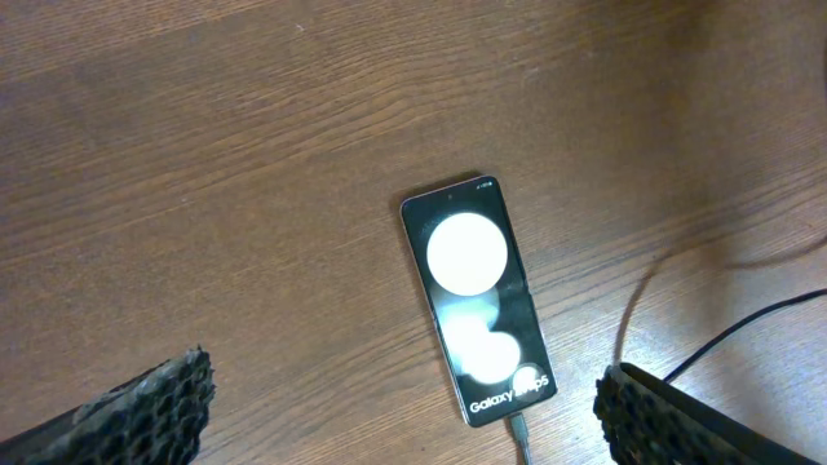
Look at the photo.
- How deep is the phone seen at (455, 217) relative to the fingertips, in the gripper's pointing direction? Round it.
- 19 cm.
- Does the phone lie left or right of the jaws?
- Right.
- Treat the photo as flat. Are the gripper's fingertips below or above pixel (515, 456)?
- Above.
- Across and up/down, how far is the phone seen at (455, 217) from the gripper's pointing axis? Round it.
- Right by 3 cm; down by 4 cm.
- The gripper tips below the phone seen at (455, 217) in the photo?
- Yes.
